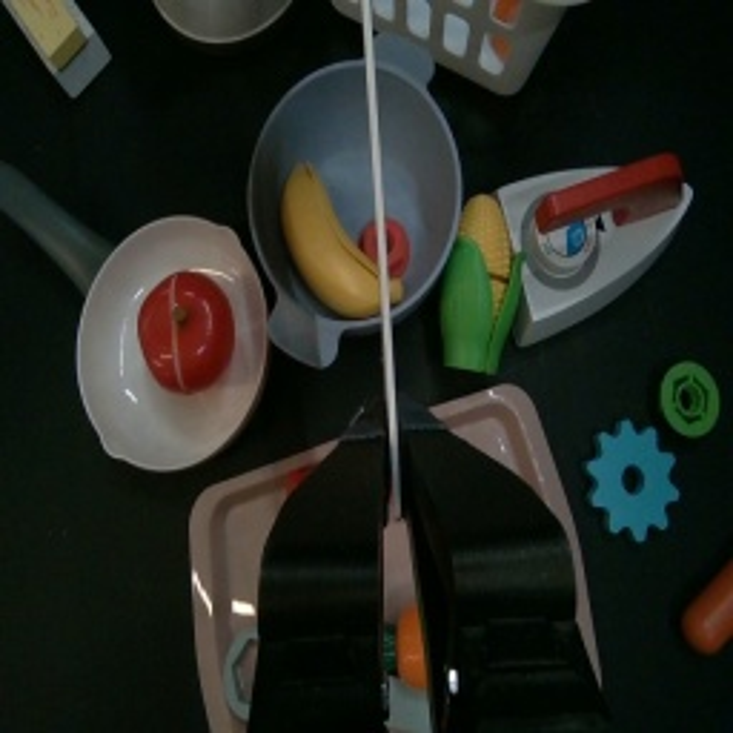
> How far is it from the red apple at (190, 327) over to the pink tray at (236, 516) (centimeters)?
9.4 centimeters
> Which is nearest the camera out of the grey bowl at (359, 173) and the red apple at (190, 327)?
The red apple
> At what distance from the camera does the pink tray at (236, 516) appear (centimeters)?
28.6 centimeters
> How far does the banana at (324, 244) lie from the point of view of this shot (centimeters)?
27.7 centimeters
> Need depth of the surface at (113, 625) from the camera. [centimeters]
27.7 centimeters
